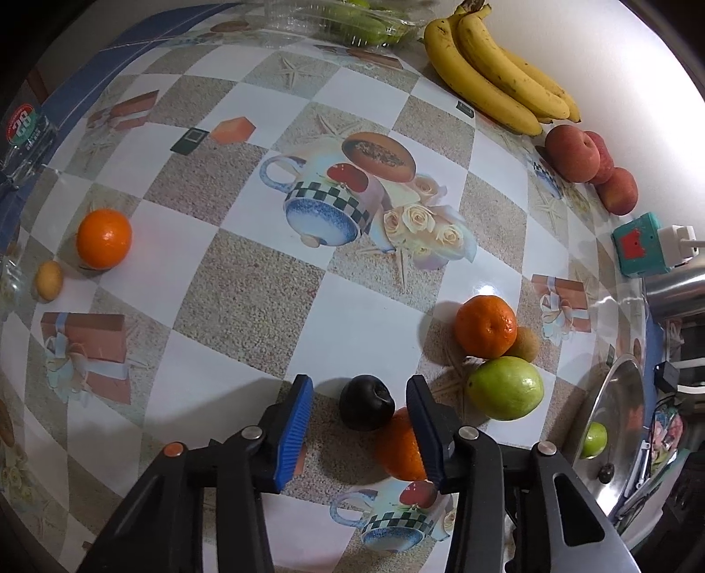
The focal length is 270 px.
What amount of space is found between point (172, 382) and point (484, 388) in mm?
166

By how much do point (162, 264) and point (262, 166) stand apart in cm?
8.4

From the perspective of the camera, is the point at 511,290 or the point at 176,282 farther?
the point at 511,290

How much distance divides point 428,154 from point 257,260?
0.145m

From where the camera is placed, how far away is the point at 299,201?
146 millimetres

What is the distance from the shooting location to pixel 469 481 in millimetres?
56

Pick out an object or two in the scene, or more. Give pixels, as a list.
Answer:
- white plug (677, 243)

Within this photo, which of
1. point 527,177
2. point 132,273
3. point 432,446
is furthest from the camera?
point 527,177

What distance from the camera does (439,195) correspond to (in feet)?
0.562

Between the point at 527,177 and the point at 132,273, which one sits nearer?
the point at 132,273

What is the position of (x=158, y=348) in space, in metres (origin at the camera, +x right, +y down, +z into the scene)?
(-0.107, 0.020, 0.116)

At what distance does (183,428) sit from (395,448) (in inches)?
4.29

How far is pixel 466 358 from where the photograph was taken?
158 mm

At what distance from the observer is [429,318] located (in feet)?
0.510

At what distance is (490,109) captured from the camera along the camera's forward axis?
197 mm

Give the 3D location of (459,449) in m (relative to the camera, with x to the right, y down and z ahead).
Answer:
(0.032, 0.043, 0.071)

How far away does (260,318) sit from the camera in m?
0.133

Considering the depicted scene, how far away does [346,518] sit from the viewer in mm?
124
